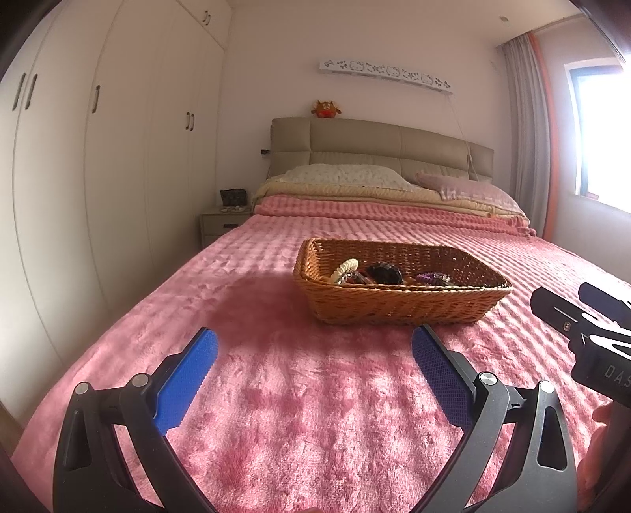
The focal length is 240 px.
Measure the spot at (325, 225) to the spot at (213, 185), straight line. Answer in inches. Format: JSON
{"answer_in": 56.3}

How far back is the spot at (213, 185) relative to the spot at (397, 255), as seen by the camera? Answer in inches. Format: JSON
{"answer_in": 56.3}

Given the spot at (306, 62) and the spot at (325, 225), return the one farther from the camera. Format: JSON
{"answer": "spot at (306, 62)"}

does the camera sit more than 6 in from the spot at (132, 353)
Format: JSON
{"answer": true}

